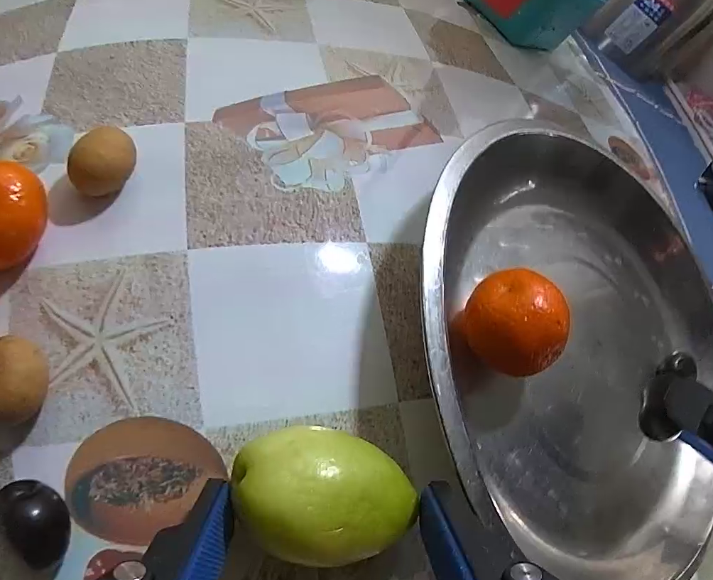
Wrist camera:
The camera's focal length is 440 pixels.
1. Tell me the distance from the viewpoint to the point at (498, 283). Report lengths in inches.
5.7
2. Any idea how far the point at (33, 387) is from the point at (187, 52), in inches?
6.5
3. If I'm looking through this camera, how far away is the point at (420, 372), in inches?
6.1
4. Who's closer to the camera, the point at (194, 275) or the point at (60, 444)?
point at (60, 444)
